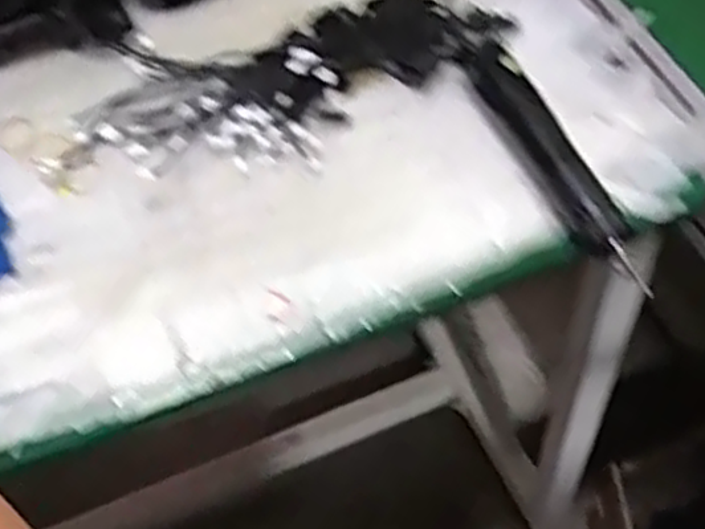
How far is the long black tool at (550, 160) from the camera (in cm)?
69.7
